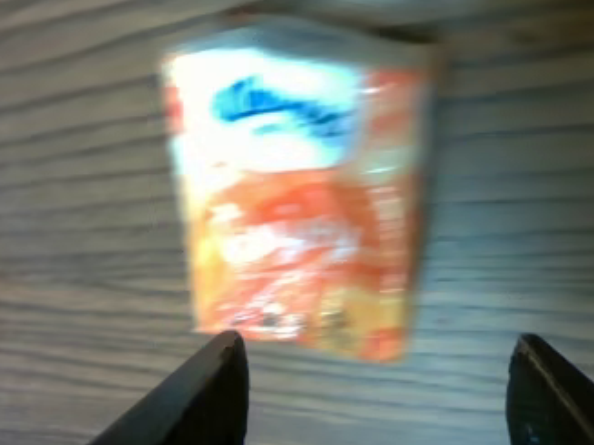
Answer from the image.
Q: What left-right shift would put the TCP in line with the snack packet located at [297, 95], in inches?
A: Left 0.6 inches.
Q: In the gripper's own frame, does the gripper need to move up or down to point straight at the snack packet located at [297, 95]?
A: Up.
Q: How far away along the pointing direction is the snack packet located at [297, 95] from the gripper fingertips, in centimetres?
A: 3.2 centimetres.
